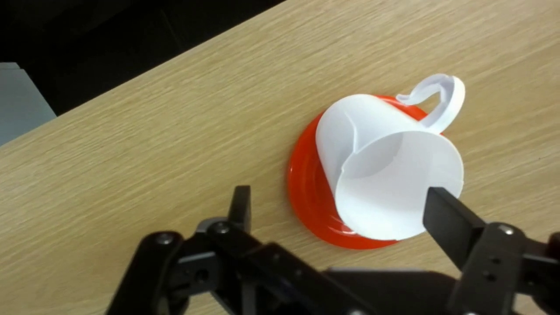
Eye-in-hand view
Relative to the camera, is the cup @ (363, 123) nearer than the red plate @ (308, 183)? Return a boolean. True
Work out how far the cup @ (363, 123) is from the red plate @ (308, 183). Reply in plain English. Looks like 9.7 centimeters.
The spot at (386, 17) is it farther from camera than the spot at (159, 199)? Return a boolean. False
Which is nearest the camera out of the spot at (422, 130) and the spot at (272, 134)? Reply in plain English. Going with the spot at (422, 130).
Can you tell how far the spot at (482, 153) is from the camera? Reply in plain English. Close to 28.4 centimeters.
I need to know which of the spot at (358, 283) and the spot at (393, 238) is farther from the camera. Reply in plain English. The spot at (393, 238) is further.
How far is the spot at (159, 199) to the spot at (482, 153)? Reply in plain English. I get 29.1 centimeters.
